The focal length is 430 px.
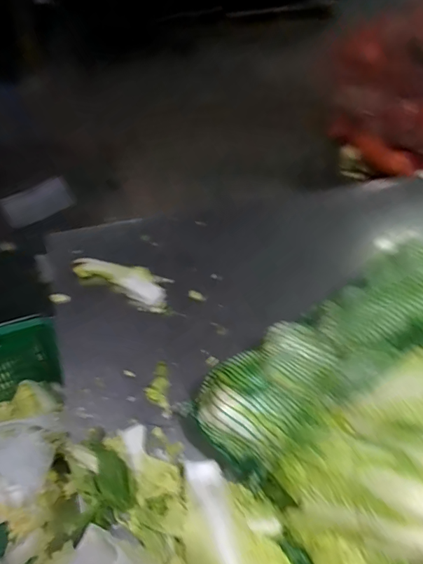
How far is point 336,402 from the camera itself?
53.0cm

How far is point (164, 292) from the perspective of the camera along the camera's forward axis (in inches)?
32.80

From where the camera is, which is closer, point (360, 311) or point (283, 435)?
point (283, 435)

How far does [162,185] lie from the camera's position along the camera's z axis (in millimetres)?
2420

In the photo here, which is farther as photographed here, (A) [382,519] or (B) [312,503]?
(B) [312,503]

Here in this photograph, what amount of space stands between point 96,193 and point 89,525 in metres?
2.071

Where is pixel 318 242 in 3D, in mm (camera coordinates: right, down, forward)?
(285, -98, 1206)

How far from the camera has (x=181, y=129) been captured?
2437 mm

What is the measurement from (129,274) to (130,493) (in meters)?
0.432

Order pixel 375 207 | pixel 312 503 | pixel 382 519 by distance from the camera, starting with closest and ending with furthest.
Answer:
1. pixel 382 519
2. pixel 312 503
3. pixel 375 207

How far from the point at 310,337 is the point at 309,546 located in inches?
11.08

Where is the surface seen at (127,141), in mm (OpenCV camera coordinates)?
(-440, -704, 2305)

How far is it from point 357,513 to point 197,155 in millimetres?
2250

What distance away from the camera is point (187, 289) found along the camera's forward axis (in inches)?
34.02

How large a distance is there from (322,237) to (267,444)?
0.771m

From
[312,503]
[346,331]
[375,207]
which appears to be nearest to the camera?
[312,503]

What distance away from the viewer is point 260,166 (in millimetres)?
2408

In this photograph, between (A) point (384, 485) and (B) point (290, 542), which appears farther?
(B) point (290, 542)

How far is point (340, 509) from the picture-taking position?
0.471 metres

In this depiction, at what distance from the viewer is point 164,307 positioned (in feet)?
2.658

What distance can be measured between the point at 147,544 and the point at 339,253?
89.5cm

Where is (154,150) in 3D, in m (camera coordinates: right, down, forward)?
(-0.302, -0.657, 2.317)

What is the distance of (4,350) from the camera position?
3.324 feet
